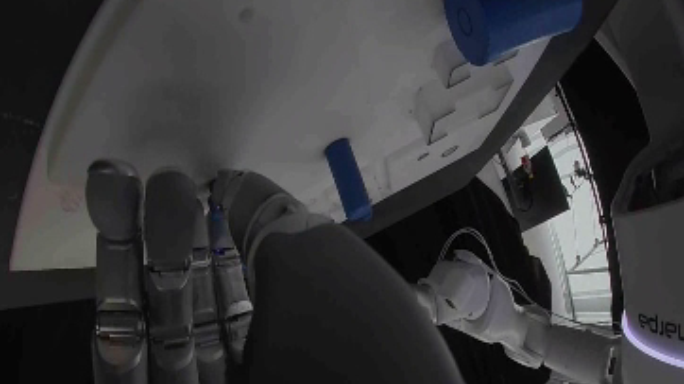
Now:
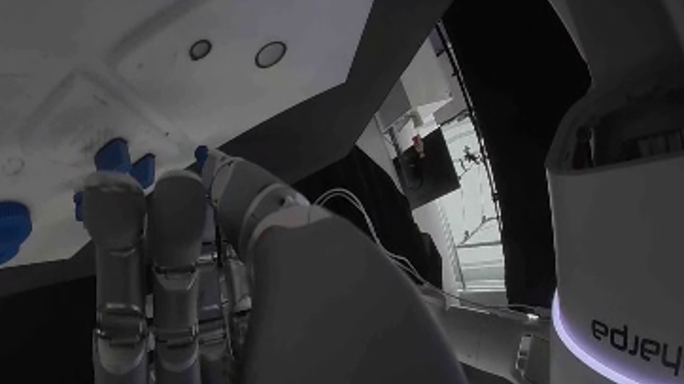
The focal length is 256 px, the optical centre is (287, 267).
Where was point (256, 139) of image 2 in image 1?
[416, 186]
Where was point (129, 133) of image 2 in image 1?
[370, 191]
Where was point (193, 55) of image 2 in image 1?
[417, 157]
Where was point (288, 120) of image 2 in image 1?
[438, 173]
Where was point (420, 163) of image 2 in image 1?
[529, 184]
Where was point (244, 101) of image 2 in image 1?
[424, 170]
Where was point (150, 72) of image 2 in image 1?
[397, 165]
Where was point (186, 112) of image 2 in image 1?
[397, 179]
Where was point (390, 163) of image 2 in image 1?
[499, 185]
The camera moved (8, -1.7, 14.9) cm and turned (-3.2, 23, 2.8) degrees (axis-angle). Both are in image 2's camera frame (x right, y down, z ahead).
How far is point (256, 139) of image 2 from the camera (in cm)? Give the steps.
In image 1: (416, 186)
Lens distortion: too large to triangulate
Depth by eye ≈ 28.6 cm
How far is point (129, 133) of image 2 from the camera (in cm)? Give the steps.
In image 1: (370, 191)
Lens distortion: too large to triangulate
Depth by eye ≈ 14.2 cm
